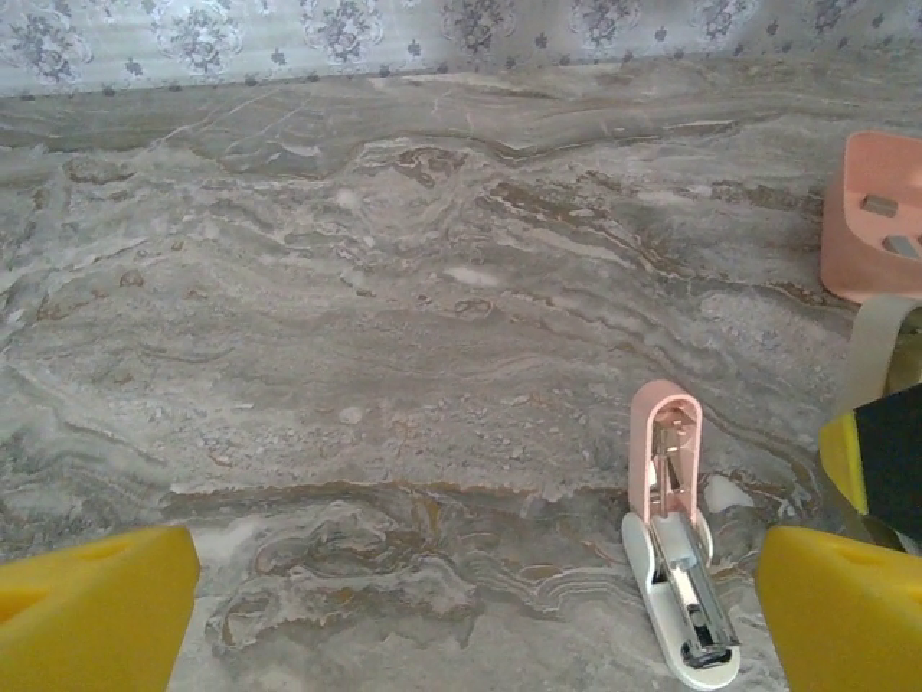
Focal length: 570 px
1. how much further forward from the fingertips to the tiny dark grey metal staples at pixel (x=878, y=206)
(Unit: cm) Just the number.
32.4
2. Which way is the tiny dark grey metal staples at pixel (x=878, y=206) from the fingertips, left or right, and how far, in cm?
27.8 right
